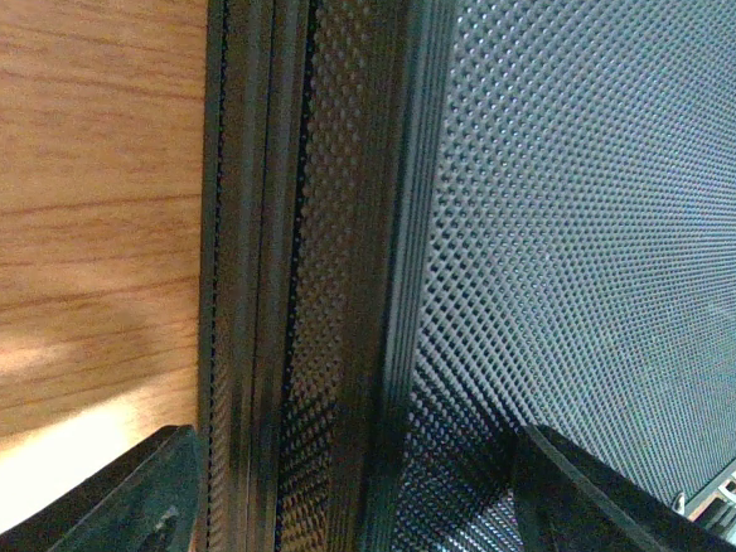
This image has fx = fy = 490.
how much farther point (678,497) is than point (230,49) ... 3.2 inches
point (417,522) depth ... 3.0 inches
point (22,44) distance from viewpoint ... 3.1 inches
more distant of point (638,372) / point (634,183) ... point (638,372)
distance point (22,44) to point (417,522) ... 3.9 inches
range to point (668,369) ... 5.3 inches
